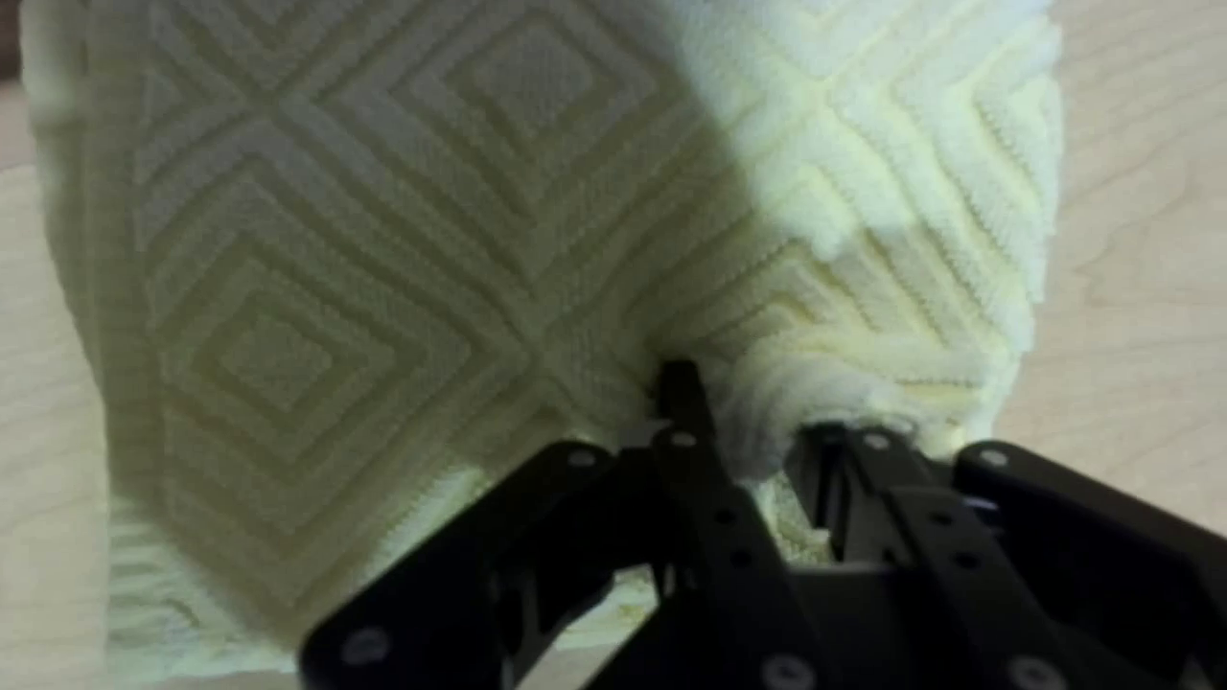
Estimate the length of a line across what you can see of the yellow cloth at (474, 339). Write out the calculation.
Physical size ≈ 21.7 cm
Edges: (82, 339), (1030, 339)
Size in pixels = 1030 − 82 = 948 px
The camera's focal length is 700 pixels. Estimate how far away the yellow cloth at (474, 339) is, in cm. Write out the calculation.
Distance from the camera = focal length × physical size ÷ size in pixels = 700 × 21.7 ÷ 948 = 16.0 cm
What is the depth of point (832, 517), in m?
0.14
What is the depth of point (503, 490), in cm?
11.1
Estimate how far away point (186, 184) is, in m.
0.15
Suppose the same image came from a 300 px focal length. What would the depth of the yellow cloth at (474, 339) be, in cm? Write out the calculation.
Distance from the camera = focal length × physical size ÷ size in pixels = 300 × 21.7 ÷ 948 = 6.9 cm
